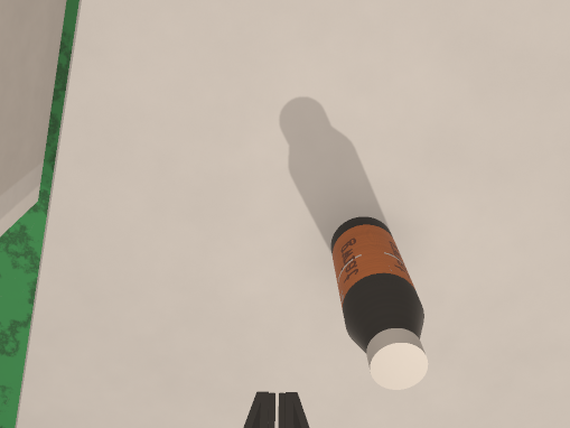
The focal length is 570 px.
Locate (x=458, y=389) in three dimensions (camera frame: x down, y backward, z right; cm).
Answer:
(14.7, -48.3, 14.6)

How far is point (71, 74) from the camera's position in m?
0.380

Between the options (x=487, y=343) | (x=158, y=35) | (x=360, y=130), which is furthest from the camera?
(x=487, y=343)

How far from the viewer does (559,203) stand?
1.374 feet

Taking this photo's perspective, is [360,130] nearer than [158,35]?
No

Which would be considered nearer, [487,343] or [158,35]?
[158,35]

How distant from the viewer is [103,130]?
0.394 metres

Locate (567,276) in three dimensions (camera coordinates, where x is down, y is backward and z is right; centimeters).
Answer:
(4.8, -44.2, 21.6)

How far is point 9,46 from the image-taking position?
0.955 metres

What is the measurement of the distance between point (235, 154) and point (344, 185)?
0.080 meters

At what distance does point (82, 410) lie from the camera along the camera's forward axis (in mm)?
488

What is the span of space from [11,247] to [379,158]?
1.219 metres

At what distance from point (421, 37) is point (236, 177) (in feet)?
0.506

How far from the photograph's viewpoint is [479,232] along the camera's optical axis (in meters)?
0.427

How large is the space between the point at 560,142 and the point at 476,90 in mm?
73

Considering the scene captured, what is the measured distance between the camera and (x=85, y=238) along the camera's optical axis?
1.396ft

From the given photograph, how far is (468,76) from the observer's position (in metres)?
0.383
